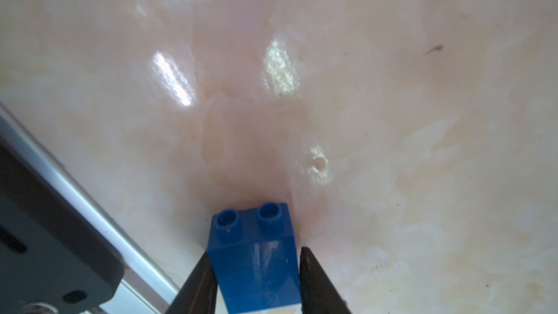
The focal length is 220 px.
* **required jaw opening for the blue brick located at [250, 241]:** 31 mm
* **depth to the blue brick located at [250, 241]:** 78 mm
